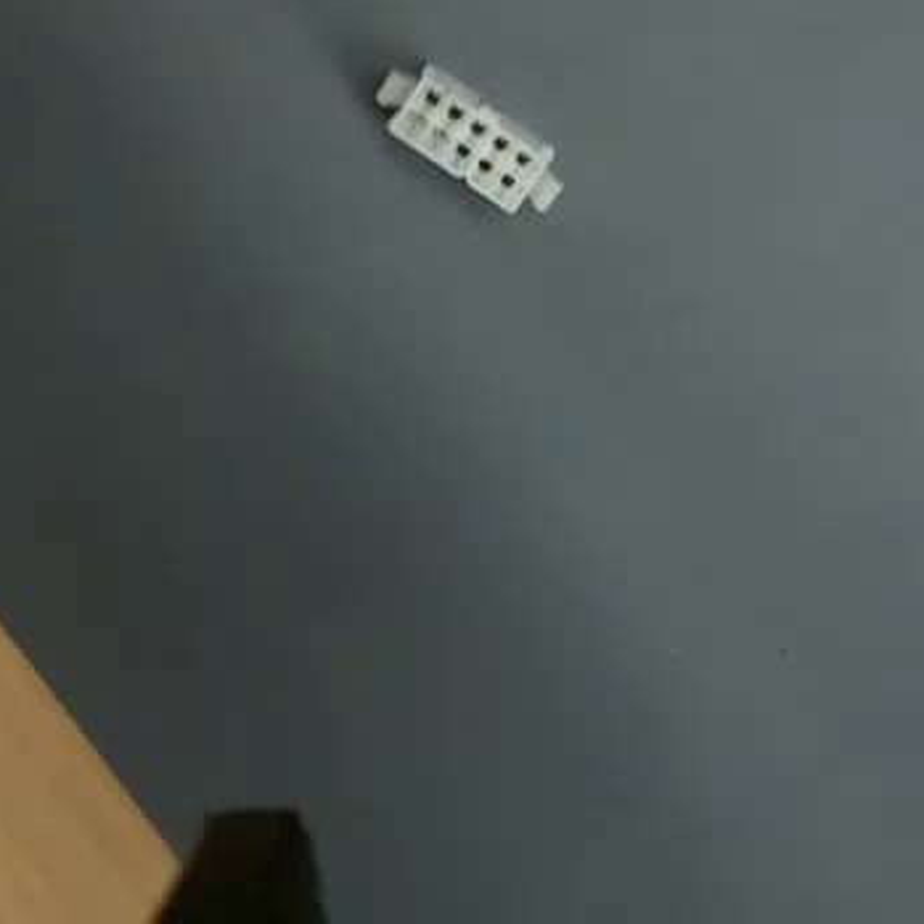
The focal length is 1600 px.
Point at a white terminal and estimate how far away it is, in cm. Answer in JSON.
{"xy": [443, 117], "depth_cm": 25.2}
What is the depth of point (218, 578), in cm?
27.1
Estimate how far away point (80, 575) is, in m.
0.269
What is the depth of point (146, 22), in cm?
25.5
